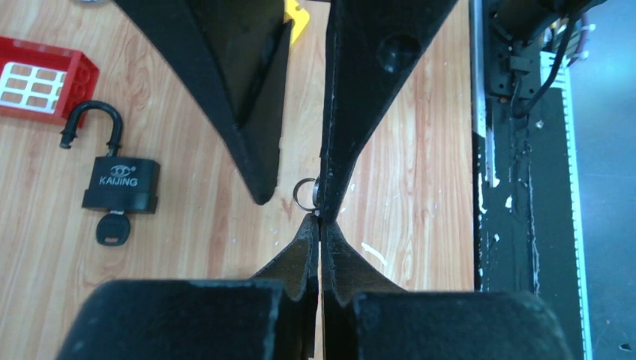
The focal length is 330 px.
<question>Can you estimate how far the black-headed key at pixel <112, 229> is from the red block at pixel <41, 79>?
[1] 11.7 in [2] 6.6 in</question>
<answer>[2]</answer>
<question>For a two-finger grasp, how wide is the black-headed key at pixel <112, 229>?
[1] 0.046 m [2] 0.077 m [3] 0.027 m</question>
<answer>[3]</answer>
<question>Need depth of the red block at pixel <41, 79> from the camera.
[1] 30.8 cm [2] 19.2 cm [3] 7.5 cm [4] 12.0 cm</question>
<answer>[1]</answer>
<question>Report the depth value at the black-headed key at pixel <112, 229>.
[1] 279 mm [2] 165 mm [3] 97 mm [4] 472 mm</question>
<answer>[1]</answer>
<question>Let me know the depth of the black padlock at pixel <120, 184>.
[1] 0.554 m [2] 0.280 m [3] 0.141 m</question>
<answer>[2]</answer>
